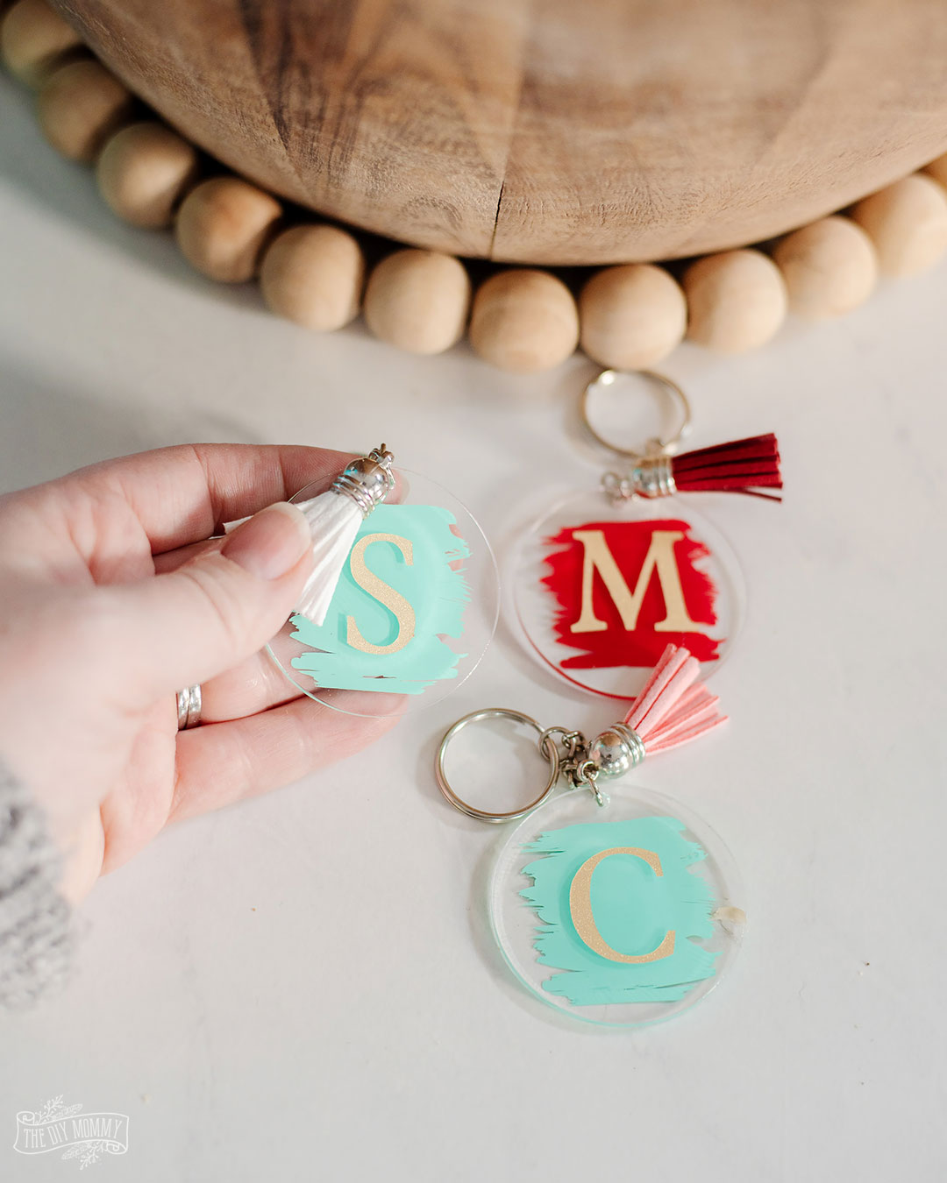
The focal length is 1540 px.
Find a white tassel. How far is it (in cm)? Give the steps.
Location: (341, 527)
Edges: (301, 614), (381, 446)
Apparent size = √((381 - 301)² + (614 - 446)²) = 186 px
Actual size ≈ 3.8 cm
Depth = focal length × actual size / apparent size = 1540 × 3.8 / 186 = 31.5 cm
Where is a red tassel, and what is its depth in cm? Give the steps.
Location: (730, 469)
Edges: (672, 472), (778, 463)
Apparent size = √((778 - 672)² + (472 - 463)²) = 106 px
Actual size ≈ 2.4 cm
Depth = focal length × actual size / apparent size = 1540 × 2.4 / 106 = 34.9 cm
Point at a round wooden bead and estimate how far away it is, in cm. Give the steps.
Location: (523, 321)
Edges: (471, 315), (578, 328)
Apparent size = √((578 - 471)² + (328 - 315)²) = 108 px
Actual size ≈ 2.5 cm
Depth = focal length × actual size / apparent size = 1540 × 2.5 / 108 = 35.6 cm
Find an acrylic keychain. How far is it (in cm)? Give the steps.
Location: (612, 865)
Edges: (615, 1024), (669, 645)
Apparent size = √((669 - 615)² + (1024 - 645)²) = 383 px
Actual size ≈ 7.7 cm
Depth = focal length × actual size / apparent size = 1540 × 7.7 / 383 = 31.0 cm
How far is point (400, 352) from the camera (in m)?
0.371
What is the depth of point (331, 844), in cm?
31.2
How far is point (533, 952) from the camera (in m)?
0.303
